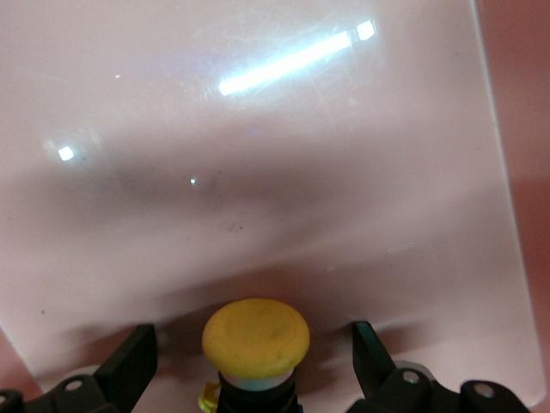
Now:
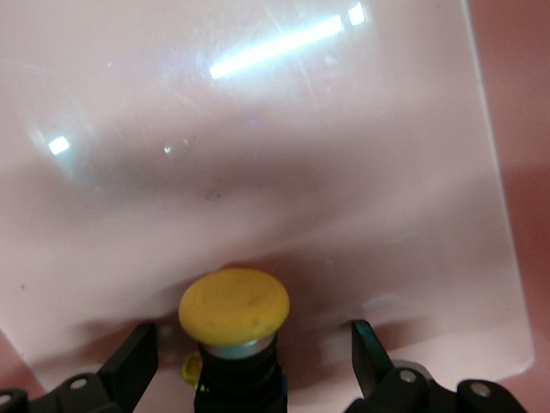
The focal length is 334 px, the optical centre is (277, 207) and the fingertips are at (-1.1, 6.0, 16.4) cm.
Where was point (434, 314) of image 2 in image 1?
[438, 319]
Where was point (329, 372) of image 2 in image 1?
[330, 375]
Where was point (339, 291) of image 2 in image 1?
[340, 296]
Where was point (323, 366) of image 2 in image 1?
[325, 370]
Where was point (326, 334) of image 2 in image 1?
[327, 337]
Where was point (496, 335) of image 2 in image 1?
[502, 341]
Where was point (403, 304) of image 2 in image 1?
[406, 308]
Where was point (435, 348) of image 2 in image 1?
[439, 353]
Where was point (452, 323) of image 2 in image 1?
[456, 327]
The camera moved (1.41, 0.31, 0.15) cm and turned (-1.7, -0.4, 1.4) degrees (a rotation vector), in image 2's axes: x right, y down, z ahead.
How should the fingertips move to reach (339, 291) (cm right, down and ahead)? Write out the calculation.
In image 1: (340, 296)
Lens distortion: small
Corrected for the turn = (340, 296) rotated by (1.7, 0.4, -1.4) degrees = (344, 284)
Disparity in y = 284 - 291 = -7 px, too small to triangulate
Estimated depth ~ 14.4 cm
Right of the camera = (x - centre x) * depth / focal length = (339 - 277) * 14.4 / 334 = 2.7 cm
Down from the camera = (y - centre y) * depth / focal length = (291 - 207) * 14.4 / 334 = 3.6 cm
From the fingertips = (right, down, depth) - fingertips = (2.7, 3.6, 14.4) - (-1.1, 6.0, 16.4) = (3.8, -2.4, -2.0) cm
Would closing now pinch that exact spot? no
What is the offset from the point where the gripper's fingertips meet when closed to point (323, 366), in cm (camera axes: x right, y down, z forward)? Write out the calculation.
In image 1: (325, 370)
Lens distortion: small
Corrected for the turn = (325, 370) rotated by (1.7, 0.4, -1.4) degrees = (331, 357)
Disparity in y = 357 - 366 = -9 px, too small to triangulate
Estimated depth ~ 15.6 cm
Right of the camera = (x - centre x) * depth / focal length = (323 - 277) * 15.6 / 334 = 2.1 cm
Down from the camera = (y - centre y) * depth / focal length = (366 - 207) * 15.6 / 334 = 7.4 cm
From the fingertips = (right, down, depth) - fingertips = (2.1, 7.4, 15.6) - (-1.1, 6.0, 16.4) = (3.2, 1.4, -0.8) cm
Would closing now pinch that exact spot? maybe
